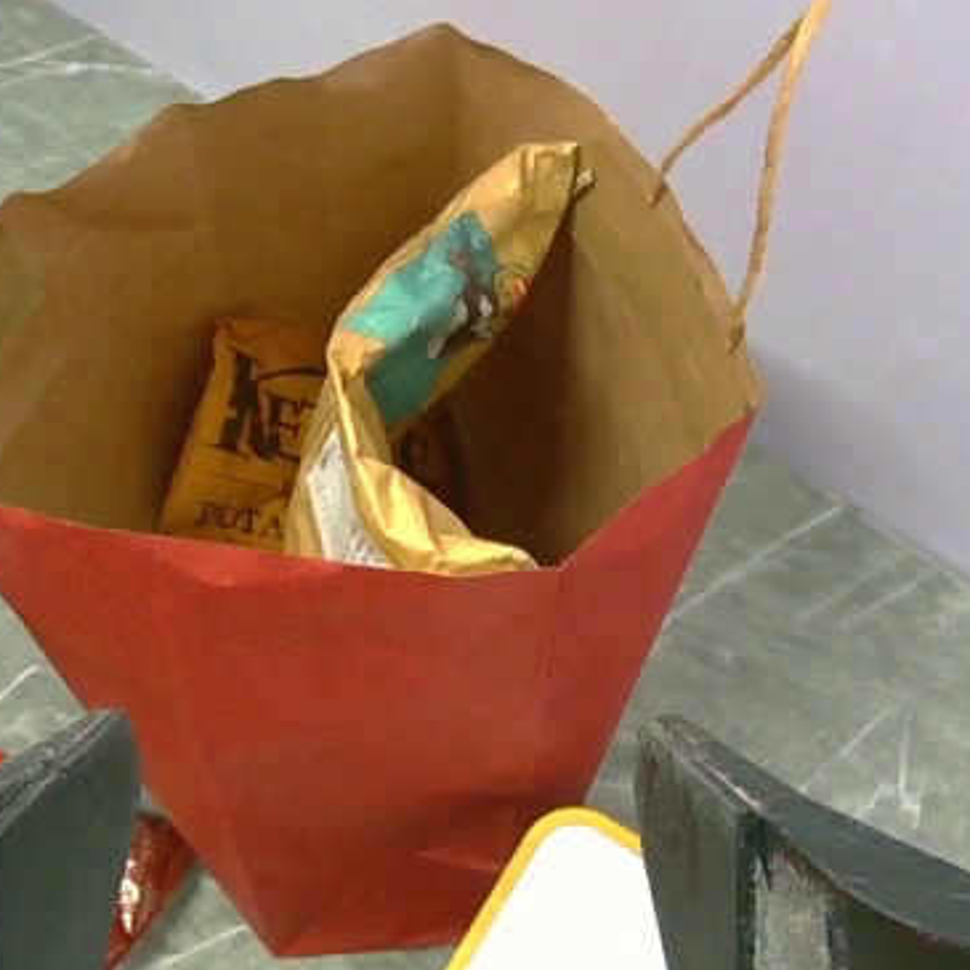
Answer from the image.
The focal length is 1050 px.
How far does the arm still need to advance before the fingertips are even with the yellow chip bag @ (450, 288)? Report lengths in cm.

23.3 centimeters

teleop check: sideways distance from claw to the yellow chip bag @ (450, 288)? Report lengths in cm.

1.0 centimeters to the right

